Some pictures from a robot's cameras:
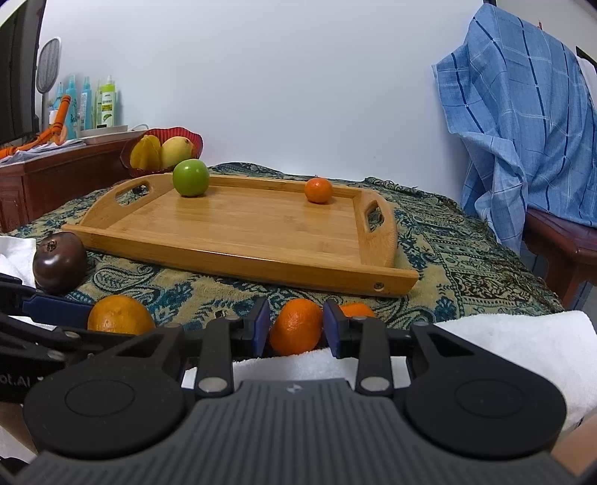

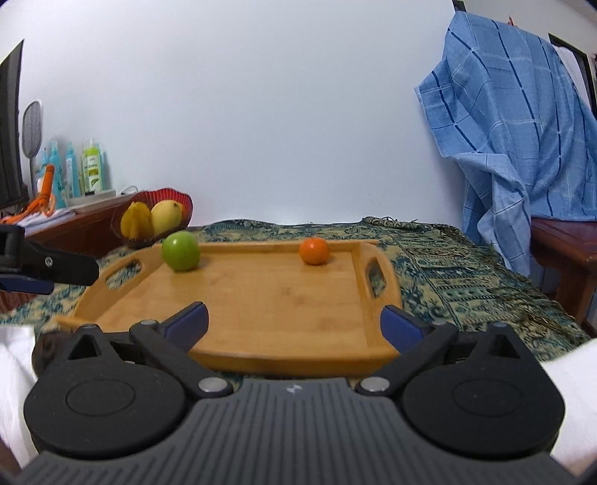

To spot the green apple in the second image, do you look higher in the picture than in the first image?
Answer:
no
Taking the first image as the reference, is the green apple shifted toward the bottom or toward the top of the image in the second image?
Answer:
toward the bottom
